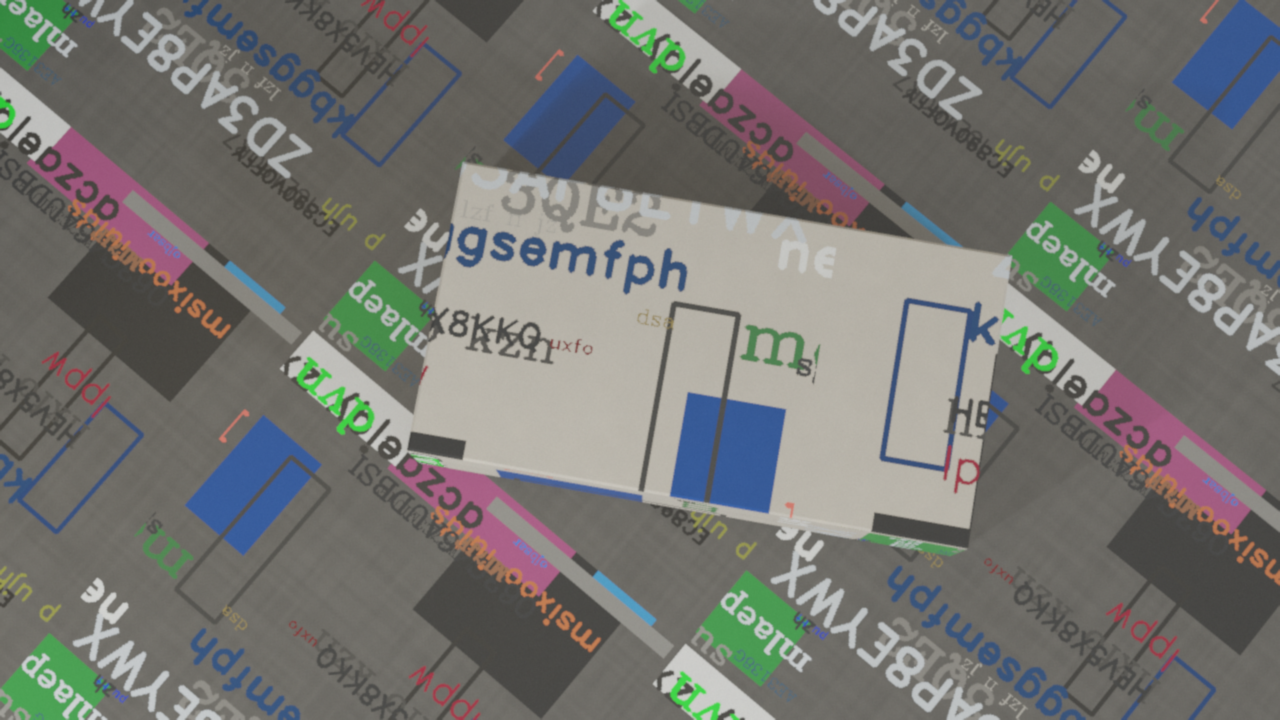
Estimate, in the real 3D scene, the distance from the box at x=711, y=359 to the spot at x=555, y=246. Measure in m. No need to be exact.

About 0.06 m apart.

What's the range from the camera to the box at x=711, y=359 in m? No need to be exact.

Depth: 0.62 m.

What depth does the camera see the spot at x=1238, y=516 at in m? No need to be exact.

That's 0.65 m.

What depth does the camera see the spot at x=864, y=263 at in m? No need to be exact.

About 0.63 m from the camera.

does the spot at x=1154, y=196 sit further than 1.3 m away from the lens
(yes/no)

No

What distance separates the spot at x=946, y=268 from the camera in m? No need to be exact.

Approximately 0.63 m.

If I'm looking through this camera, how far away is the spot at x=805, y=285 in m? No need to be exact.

It's about 0.62 m away.

